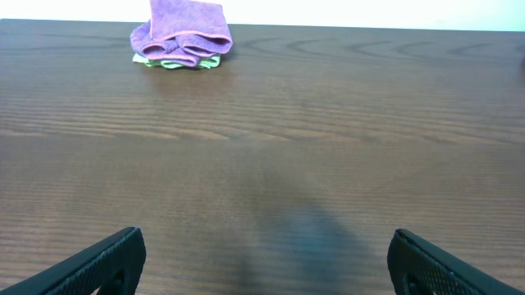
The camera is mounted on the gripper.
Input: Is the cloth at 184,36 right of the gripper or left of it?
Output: Pretty sure it's left.
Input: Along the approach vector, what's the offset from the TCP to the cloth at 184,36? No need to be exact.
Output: 0.36 metres in the pointing direction.
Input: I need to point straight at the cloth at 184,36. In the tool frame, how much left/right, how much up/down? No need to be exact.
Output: It's 0.12 metres left and 0.05 metres up.
